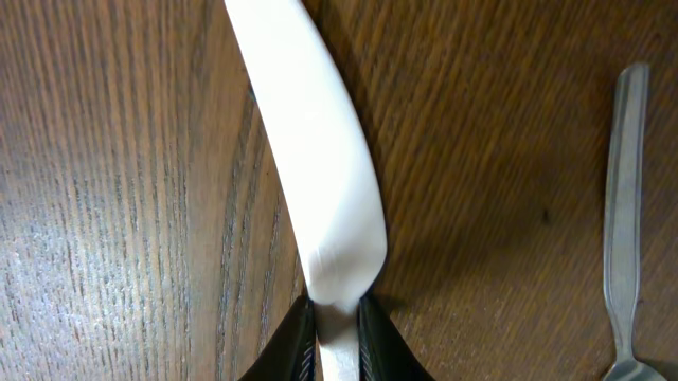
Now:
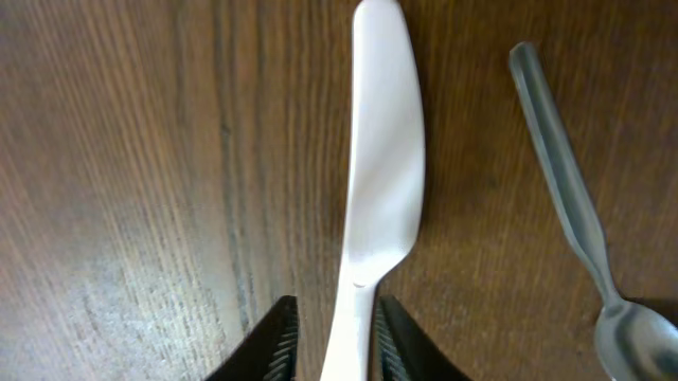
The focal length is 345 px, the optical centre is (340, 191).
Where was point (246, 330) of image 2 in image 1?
[220, 341]
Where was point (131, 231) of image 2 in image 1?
[94, 201]
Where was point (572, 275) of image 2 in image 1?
[594, 328]
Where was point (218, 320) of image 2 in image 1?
[187, 326]
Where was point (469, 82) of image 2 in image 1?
[560, 97]
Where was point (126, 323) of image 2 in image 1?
[62, 316]
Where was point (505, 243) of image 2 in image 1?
[539, 285]
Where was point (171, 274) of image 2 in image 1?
[137, 264]
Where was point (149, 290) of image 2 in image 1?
[103, 280]
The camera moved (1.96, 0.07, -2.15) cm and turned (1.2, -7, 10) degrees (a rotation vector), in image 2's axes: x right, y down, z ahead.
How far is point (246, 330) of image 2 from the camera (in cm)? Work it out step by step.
Same point in image 1: (220, 341)
Lens distortion: small
With the camera's turn undone = (220, 341) rotated by (-1.2, 7, -10) degrees = (292, 360)
Parallax in x = 292 - 246 = 46 px
Pixels from centre = 292 - 340 = -48 px
Depth = (focal length · move right - pixels from centre · move ahead) / parallax = (345 · 1.96 - (-48) · (-2.15)) / 46 = (676.2 - 103.2) / 46 = 573 / 46 = 12.5 cm
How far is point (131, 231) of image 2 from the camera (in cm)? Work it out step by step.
Same point in image 1: (94, 201)
Lens distortion: small
With the camera's turn undone = (94, 201) rotated by (-1.2, 7, -10) degrees = (158, 243)
Parallax in x = 158 - 131 = 27 px
Pixels from centre = 158 - 340 = -182 px
Depth = (focal length · move right - pixels from centre · move ahead) / parallax = (345 · 1.96 - (-182) · (-2.15)) / 27 = (676.2 - 391.3) / 27 = 284.9 / 27 = 10.6 cm
